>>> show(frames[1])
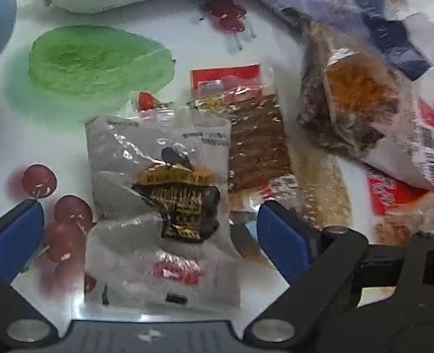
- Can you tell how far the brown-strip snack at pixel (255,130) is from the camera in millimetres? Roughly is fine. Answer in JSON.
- {"result_mm": 236}
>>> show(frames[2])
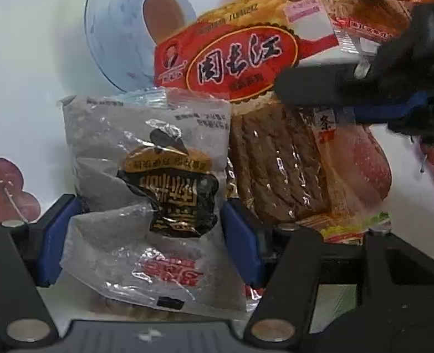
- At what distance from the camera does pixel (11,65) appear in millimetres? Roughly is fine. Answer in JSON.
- {"result_mm": 184}
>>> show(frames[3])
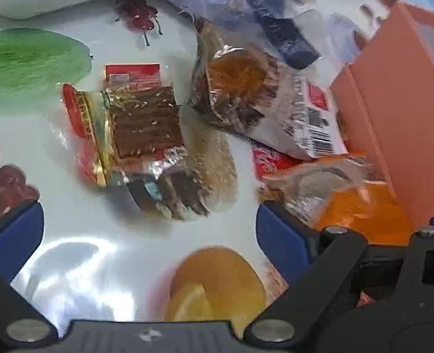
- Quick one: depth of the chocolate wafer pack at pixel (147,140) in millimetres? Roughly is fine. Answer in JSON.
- {"result_mm": 286}
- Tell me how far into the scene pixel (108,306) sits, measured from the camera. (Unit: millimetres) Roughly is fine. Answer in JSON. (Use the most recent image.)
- {"result_mm": 232}
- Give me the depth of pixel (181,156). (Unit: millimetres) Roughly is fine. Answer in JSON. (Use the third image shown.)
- {"result_mm": 295}
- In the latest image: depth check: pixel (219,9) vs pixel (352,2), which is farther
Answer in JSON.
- {"result": "pixel (352,2)"}
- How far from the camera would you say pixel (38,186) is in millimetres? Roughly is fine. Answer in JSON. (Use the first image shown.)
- {"result_mm": 193}
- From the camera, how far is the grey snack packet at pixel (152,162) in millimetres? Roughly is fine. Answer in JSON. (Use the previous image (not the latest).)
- {"result_mm": 148}
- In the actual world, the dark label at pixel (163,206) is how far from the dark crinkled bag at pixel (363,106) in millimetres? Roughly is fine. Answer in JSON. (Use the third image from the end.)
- {"result_mm": 144}
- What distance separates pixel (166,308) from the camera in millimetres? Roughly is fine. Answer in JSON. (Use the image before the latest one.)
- {"result_mm": 141}
